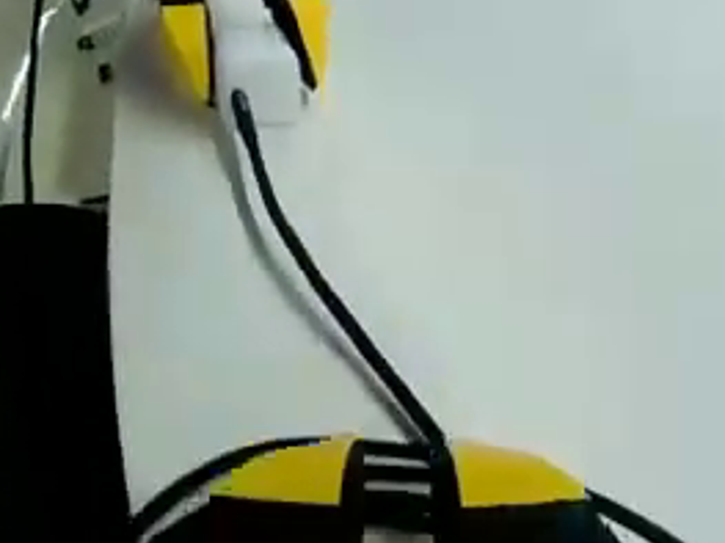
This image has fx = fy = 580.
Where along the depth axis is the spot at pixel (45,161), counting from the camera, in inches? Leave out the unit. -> 61.2
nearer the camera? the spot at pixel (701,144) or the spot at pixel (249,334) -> spot at pixel (249,334)
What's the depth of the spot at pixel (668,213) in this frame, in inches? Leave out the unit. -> 8.6
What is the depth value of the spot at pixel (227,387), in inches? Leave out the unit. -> 6.4
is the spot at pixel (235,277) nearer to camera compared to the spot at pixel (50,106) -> yes
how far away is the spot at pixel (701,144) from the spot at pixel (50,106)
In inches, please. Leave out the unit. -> 80.8
